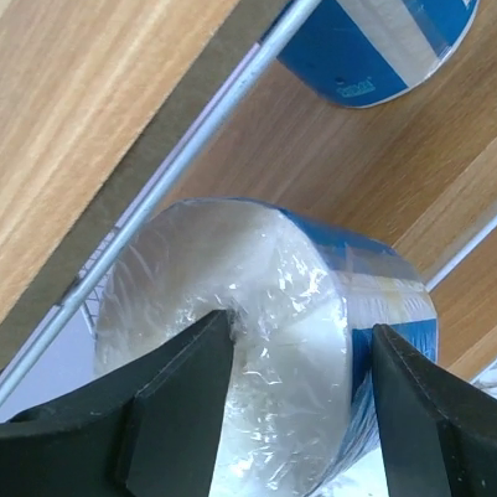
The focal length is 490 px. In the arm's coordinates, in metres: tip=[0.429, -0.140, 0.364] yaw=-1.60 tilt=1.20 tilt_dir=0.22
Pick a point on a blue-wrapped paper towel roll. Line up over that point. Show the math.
Blue-wrapped paper towel roll: pixel (305, 286)
Spot straight below the gripper: (289, 336)
Error right in the picture ≈ 0.013 m
Error up in the picture ≈ 0.012 m
Picture right, in the arm's axes = (cos(yaw), sin(yaw)) = (cos(-1.60), sin(-1.60)) = (-0.029, -1.000)
Picture up, in the arm's axes = (-sin(yaw), cos(yaw)) = (1.000, -0.029)
Move = error right × picture right + error up × picture up = 0.013 × (-0.029, -1.000) + 0.012 × (1.000, -0.029) = (0.012, -0.013) m
Target = tip + move = (0.429, -0.140) + (0.012, -0.013) = (0.441, -0.153) m
Length of the move = √(0.012² + (-0.013)²) = 0.018 m
Lined up already (within 0.02 m)? 0.018 < 0.02, so yes
